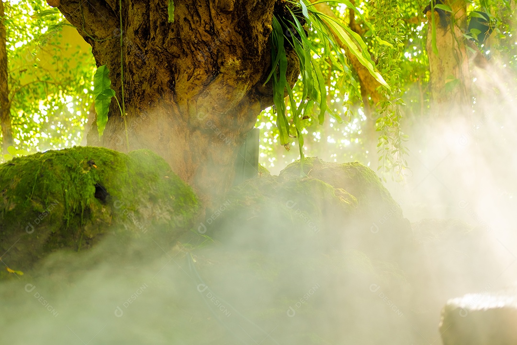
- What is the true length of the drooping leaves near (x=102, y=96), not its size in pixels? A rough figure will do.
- Around 0.3 m
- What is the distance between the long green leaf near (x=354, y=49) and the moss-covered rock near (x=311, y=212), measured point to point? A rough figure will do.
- Around 0.7 m
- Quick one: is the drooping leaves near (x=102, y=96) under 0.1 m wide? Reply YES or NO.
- YES
